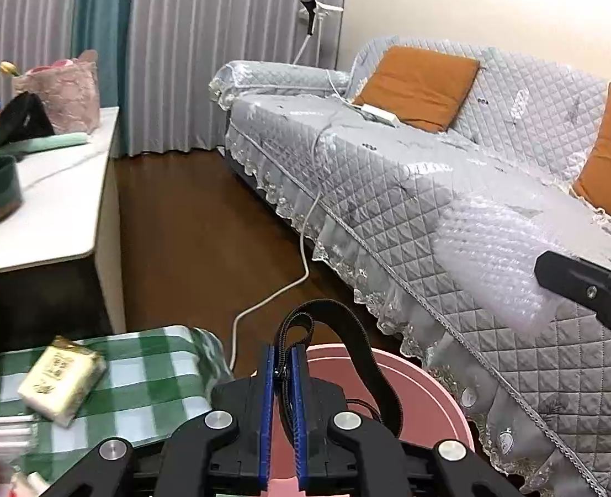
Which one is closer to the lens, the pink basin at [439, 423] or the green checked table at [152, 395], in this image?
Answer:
the green checked table
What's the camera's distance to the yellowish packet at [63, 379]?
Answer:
209 mm
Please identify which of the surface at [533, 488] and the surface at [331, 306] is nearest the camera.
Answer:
the surface at [331, 306]
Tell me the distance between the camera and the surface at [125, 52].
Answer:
1518 mm
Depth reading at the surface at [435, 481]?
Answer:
59 mm
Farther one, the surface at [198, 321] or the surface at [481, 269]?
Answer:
the surface at [198, 321]
